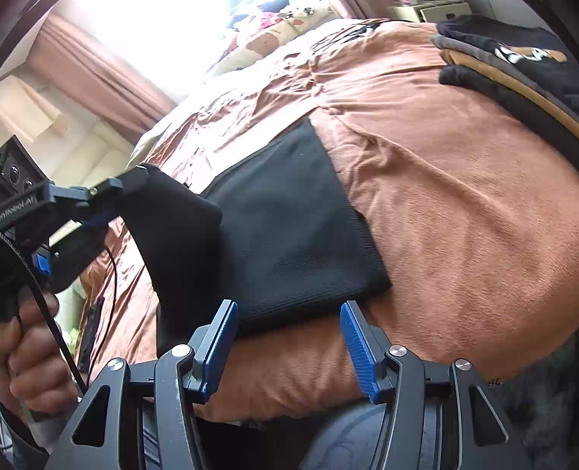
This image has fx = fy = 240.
- How far back from the point at [454, 343] is the point at [246, 399] along the optical axis?
A. 17.0 centimeters
B. 10.9 centimeters
C. 6.9 centimeters
D. 4.4 centimeters
- C
- How far back from the point at [384, 353] is the point at [329, 338] along the optical axis?
A. 19.9 centimeters
B. 9.3 centimeters
- B
- How far back from the point at [439, 256] is the point at [322, 92] along the optical axis?
A. 28.2 centimeters
B. 52.3 centimeters
C. 15.2 centimeters
- A
- Range to the point at [174, 232]?
A. 5.8 centimeters
B. 49.4 centimeters
C. 11.9 centimeters
D. 24.2 centimeters
- D
- Estimate the real-world distance between the point at [322, 92] and the point at [329, 338].
A. 45.7 centimeters
B. 74.3 centimeters
- A
- In three-dimensional space, how far apart are the point at [439, 256] and the point at [246, 399]?
A. 34.3 centimeters
B. 20.3 centimeters
- B
